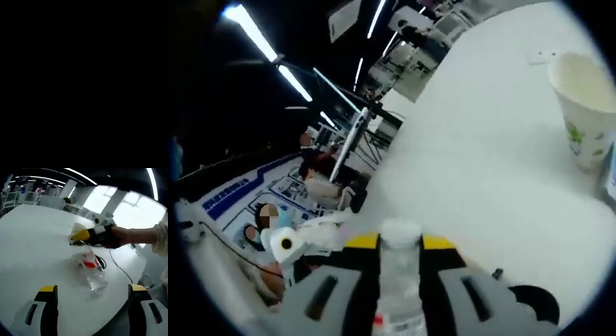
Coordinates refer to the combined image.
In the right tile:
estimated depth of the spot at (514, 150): 13.4 centimeters
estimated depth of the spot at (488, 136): 17.9 centimeters
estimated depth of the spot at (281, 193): 210.3 centimeters
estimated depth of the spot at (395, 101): 174.5 centimeters
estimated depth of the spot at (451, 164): 22.3 centimeters
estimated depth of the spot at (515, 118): 14.3 centimeters
